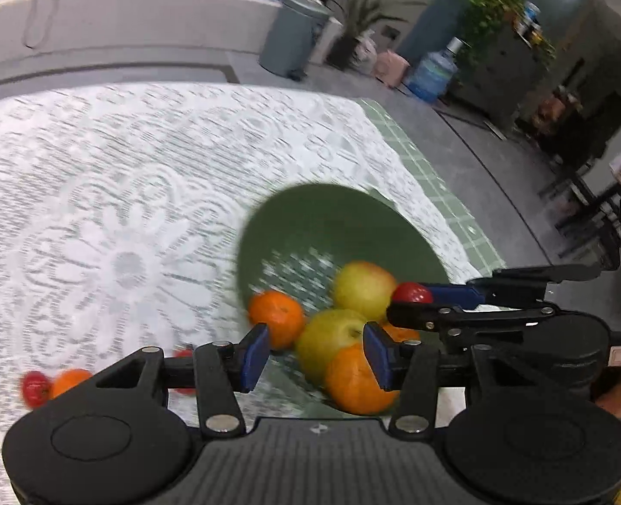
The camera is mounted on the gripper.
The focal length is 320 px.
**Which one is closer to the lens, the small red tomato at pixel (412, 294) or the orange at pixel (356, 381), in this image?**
the orange

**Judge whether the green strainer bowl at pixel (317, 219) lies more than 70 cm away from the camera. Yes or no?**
no

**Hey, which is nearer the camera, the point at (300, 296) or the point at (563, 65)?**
the point at (300, 296)

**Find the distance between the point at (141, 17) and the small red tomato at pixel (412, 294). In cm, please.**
162.9 cm

